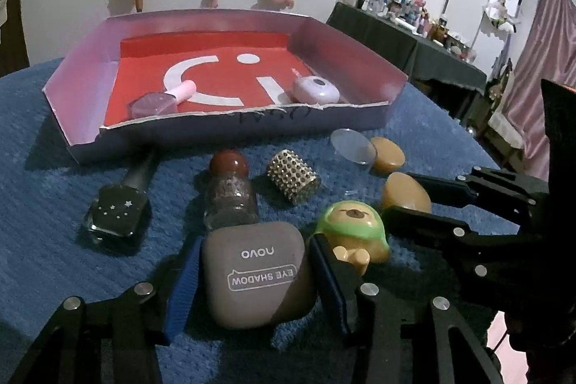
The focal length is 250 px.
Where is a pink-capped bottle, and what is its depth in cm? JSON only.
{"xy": [161, 102], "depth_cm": 19.0}
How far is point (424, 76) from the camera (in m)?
1.03
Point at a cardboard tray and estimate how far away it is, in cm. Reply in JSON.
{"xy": [352, 52], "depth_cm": 28.4}
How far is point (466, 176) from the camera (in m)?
0.14
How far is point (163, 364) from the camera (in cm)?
8.8
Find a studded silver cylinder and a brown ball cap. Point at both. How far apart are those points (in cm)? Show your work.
Studded silver cylinder: pixel (293, 176), depth ≈ 15.7 cm
Brown ball cap: pixel (229, 164), depth ≈ 15.4 cm
Difference across the image ≈ 4.0 cm
Depth difference = 15.7 - 15.4 = 0.3 cm
Straight-line distance = √(difference across the image² + depth difference²) = √(4.0² + 0.3²) = 4.0 cm
